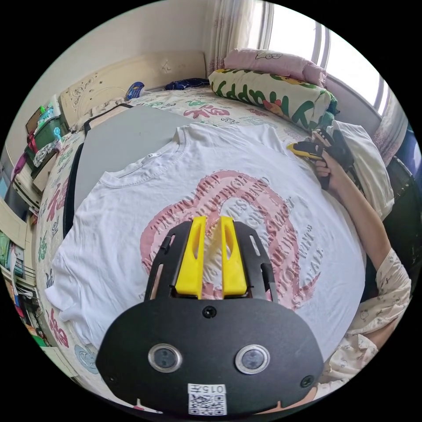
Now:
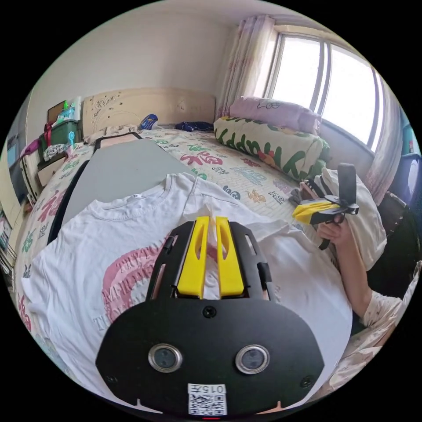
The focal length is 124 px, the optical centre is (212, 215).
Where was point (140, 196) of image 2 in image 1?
[155, 154]
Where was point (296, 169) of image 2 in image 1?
[305, 119]
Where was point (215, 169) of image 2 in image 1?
[224, 120]
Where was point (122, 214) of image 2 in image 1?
[141, 176]
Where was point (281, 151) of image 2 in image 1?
[288, 101]
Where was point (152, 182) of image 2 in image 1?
[162, 140]
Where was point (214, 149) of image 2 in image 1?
[215, 102]
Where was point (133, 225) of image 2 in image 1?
[158, 183]
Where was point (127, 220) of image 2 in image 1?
[149, 180]
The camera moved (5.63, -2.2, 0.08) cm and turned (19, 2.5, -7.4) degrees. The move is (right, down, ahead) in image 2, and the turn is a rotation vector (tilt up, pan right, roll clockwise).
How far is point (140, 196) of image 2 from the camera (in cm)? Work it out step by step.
In image 1: (155, 154)
Lens distortion: too large to triangulate
Depth by eye ≈ 30.5 cm
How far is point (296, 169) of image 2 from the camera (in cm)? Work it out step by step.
In image 1: (305, 119)
Lens distortion: too large to triangulate
Depth by eye ≈ 61.3 cm
